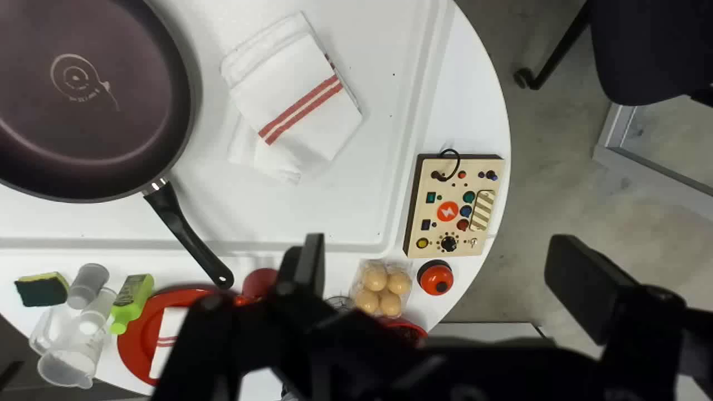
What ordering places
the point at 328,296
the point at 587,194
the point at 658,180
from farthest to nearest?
the point at 587,194 > the point at 658,180 > the point at 328,296

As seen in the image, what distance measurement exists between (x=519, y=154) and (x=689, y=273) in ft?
4.346

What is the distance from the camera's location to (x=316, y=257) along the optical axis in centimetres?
13.7

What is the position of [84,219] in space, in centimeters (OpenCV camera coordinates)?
(-41.6, 2.9, 62.6)

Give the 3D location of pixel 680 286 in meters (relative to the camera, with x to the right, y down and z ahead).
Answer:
(1.719, 0.454, 2.167)

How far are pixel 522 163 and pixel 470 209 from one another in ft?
3.440

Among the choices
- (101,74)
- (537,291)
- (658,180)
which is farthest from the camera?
(537,291)

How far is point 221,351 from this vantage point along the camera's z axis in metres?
0.091

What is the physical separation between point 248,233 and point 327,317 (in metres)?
0.618

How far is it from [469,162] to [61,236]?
65.6 centimetres

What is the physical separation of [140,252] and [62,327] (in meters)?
0.172

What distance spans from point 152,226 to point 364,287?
1.190 feet

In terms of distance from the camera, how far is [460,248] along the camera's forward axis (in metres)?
0.761

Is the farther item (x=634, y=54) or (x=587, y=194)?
(x=587, y=194)

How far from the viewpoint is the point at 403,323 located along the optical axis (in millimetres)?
799

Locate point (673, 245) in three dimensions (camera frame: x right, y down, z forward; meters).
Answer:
(1.562, 0.219, 2.016)

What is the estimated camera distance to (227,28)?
0.546 m

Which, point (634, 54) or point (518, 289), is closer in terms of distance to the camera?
point (634, 54)

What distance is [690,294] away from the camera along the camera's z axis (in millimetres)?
2216

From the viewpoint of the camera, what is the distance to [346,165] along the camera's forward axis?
66.7 centimetres

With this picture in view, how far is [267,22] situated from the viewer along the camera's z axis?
1.806ft

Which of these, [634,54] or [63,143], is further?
[634,54]

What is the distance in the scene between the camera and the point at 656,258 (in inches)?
80.30
